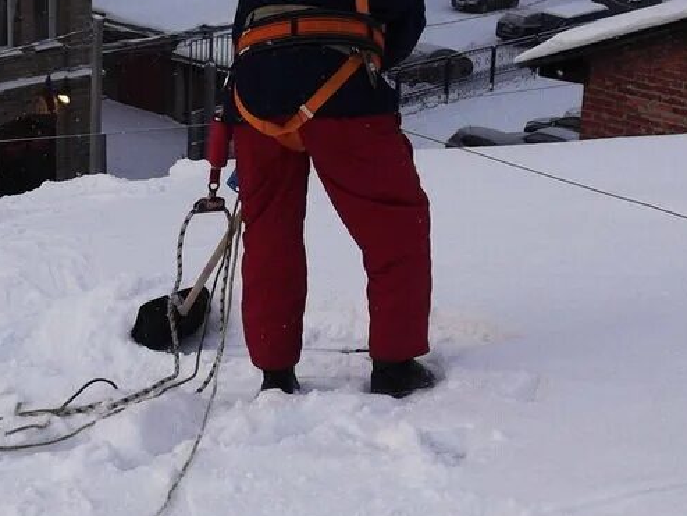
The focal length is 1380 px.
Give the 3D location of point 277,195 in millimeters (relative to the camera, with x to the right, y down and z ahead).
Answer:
(-198, -188, 4116)

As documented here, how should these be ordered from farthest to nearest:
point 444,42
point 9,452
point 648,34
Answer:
point 444,42, point 648,34, point 9,452

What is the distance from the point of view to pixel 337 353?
4465 mm

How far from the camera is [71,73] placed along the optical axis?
20527 mm

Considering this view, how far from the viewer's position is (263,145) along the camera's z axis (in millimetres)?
4081

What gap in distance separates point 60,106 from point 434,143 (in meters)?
5.77

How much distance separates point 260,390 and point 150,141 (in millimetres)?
18747

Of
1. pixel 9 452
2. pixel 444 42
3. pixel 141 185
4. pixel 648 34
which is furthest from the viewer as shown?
pixel 444 42

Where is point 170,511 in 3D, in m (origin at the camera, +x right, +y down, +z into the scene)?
(-0.41, 0.60, 3.25)

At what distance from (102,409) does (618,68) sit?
22.2ft

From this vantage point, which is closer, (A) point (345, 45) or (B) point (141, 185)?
(A) point (345, 45)

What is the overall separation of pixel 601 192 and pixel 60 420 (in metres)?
3.30

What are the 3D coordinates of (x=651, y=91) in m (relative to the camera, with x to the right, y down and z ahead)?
(2.16, -1.17, 9.75)

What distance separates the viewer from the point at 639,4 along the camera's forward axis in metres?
30.4

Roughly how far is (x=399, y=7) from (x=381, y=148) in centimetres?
42

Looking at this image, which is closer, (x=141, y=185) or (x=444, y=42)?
(x=141, y=185)

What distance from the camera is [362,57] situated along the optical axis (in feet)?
12.9

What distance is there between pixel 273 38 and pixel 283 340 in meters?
0.88

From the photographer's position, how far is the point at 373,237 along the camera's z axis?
3.99 m

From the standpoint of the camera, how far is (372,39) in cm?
398

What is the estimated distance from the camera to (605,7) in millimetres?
30577

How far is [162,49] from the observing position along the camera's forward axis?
2265 centimetres
